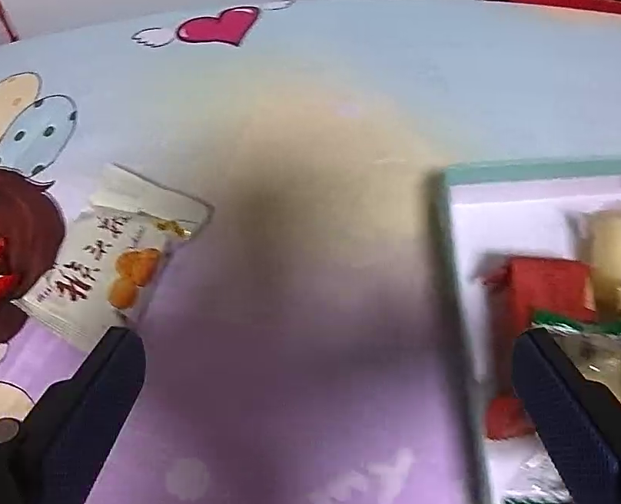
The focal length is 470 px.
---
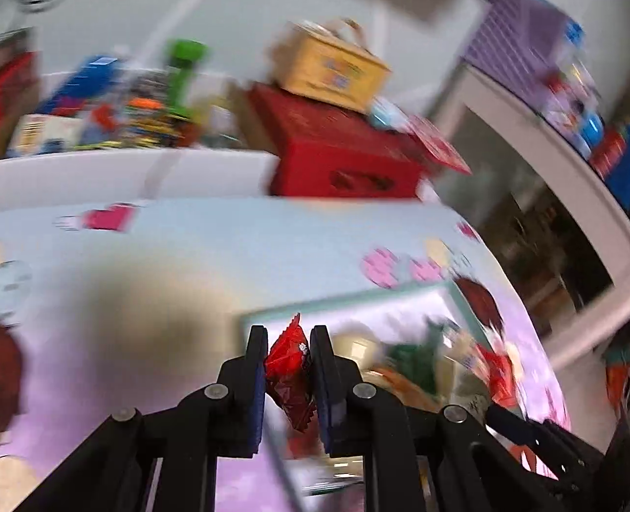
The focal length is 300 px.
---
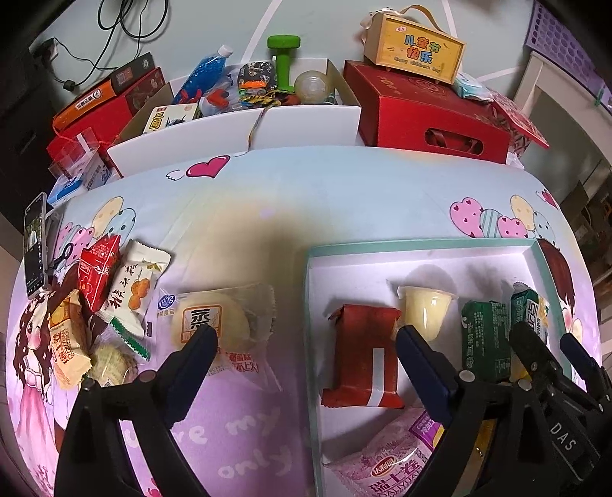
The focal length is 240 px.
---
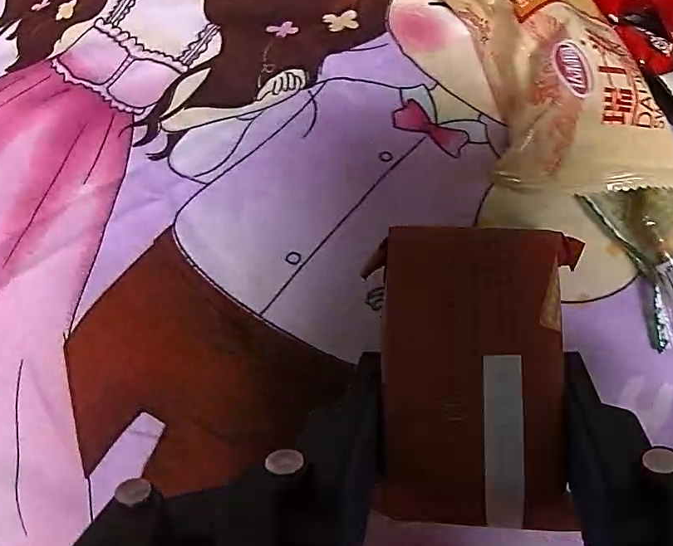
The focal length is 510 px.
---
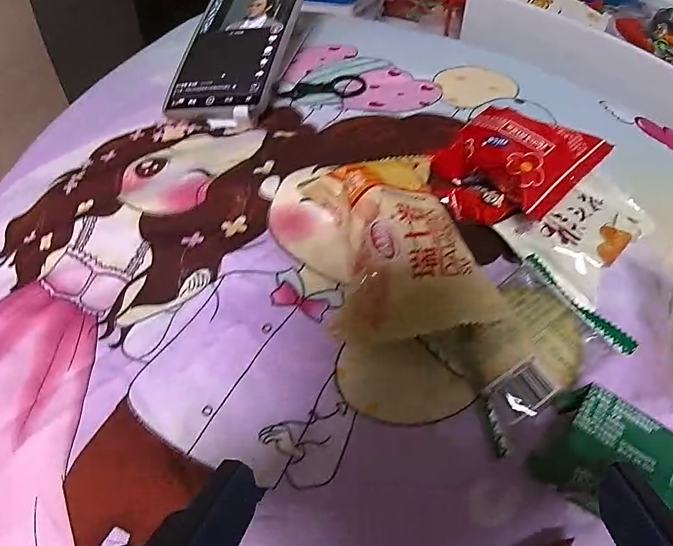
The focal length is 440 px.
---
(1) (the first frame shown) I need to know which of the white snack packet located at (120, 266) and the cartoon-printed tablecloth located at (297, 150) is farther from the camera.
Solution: cartoon-printed tablecloth
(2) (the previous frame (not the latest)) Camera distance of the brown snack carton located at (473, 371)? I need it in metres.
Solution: 0.103
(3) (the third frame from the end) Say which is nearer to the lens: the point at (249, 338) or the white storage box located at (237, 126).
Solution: point at (249, 338)
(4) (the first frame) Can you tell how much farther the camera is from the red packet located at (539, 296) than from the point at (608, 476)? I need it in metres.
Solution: 0.116
